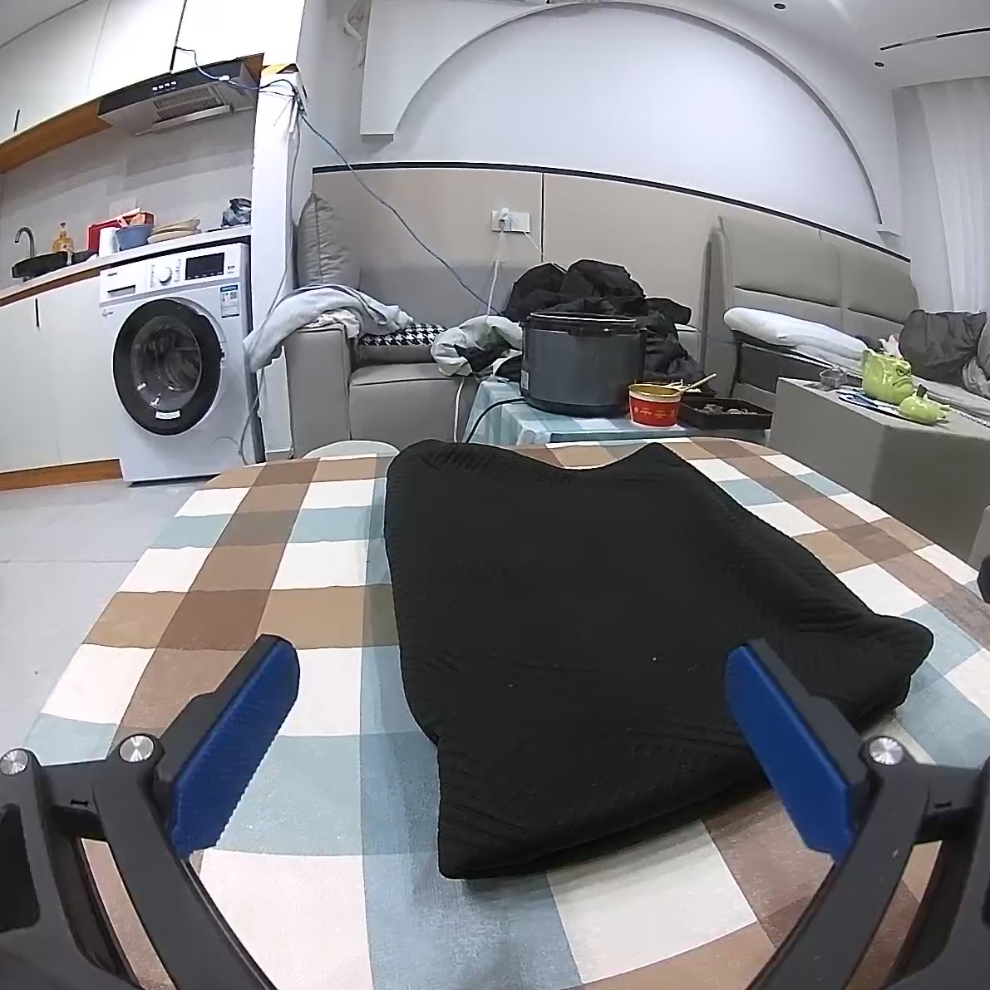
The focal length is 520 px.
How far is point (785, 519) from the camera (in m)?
0.464
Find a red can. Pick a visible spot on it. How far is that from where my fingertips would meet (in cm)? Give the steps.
Where the fingertips would meet: at (511, 629), depth ~ 13.1 cm
Red can: at (653, 404), depth ~ 120.1 cm
Ahead = object depth - fingertip depth = 120.1 - 13.1 = 107.0 cm
Right of the fingertips ~ 34.2 cm
Down from the fingertips ~ -25.3 cm
Straight-line distance = sqrt(ahead**2 + right**2 + down**2) = sqrt(107.0**2 + 34.2**2 + (-25.3)**2) = 115.1 cm
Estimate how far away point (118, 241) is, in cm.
157.0
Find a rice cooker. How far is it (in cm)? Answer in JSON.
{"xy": [582, 360], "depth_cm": 126.6}
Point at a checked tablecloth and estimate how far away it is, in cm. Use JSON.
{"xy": [258, 568], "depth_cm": 37.5}
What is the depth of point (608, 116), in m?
2.319
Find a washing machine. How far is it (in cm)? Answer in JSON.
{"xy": [179, 360], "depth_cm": 177.0}
